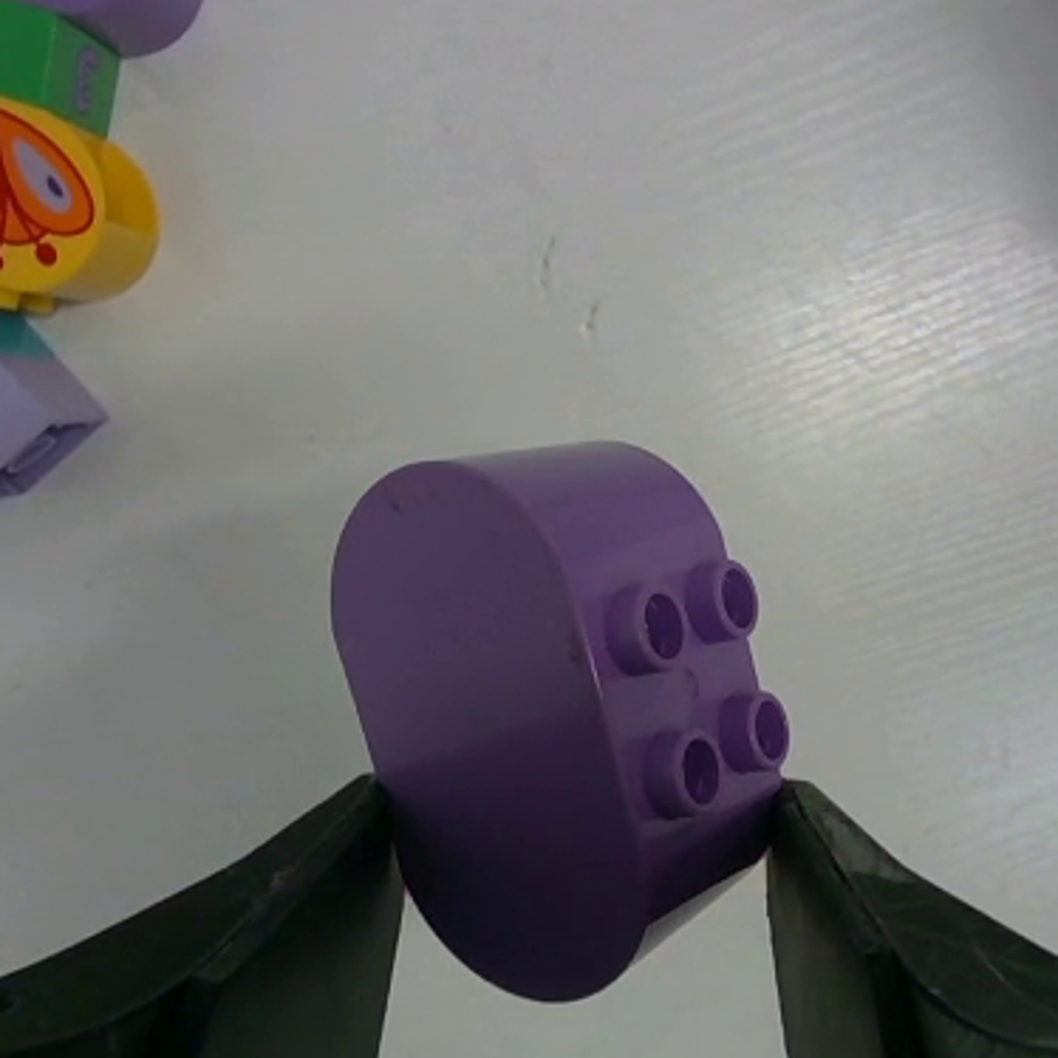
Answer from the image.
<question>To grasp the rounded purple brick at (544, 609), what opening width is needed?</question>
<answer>The estimated width of the rounded purple brick at (544, 609) is 4.8cm.</answer>
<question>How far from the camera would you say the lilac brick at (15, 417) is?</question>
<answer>The camera sees the lilac brick at (15, 417) at a depth of 24.8cm.</answer>
